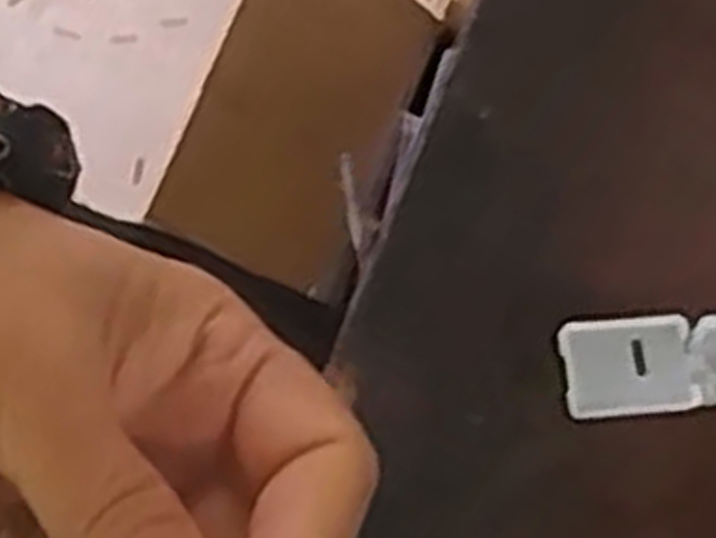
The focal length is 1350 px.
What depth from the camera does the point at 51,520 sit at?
8.45 inches

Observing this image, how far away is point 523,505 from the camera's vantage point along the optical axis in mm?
281

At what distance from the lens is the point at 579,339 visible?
0.912 feet

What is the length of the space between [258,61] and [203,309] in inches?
23.54

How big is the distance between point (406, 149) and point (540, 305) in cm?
55.8

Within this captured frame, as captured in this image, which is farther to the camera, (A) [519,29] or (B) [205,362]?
(A) [519,29]

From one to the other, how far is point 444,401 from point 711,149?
0.268 feet

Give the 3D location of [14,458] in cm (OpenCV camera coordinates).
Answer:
(-5.6, 3.1, 21.6)

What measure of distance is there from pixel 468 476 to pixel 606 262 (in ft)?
0.182

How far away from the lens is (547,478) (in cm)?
28.3

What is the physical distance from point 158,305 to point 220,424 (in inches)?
0.96

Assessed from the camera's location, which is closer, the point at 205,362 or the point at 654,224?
the point at 205,362

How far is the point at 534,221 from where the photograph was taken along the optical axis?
0.975 feet

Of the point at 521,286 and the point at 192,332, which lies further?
the point at 521,286

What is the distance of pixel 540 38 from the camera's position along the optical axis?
12.08 inches

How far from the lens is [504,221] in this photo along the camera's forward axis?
297mm

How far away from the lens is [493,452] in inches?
11.19

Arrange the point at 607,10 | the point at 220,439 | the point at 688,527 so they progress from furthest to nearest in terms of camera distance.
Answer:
the point at 607,10 > the point at 688,527 > the point at 220,439

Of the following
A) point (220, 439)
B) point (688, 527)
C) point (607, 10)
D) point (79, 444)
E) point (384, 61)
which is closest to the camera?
point (79, 444)

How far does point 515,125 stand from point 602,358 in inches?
2.26

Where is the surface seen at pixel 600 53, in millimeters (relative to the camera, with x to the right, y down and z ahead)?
(54, -48, 308)

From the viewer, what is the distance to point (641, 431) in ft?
0.933

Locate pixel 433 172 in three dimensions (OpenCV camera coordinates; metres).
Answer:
(0.016, -0.021, 0.300)
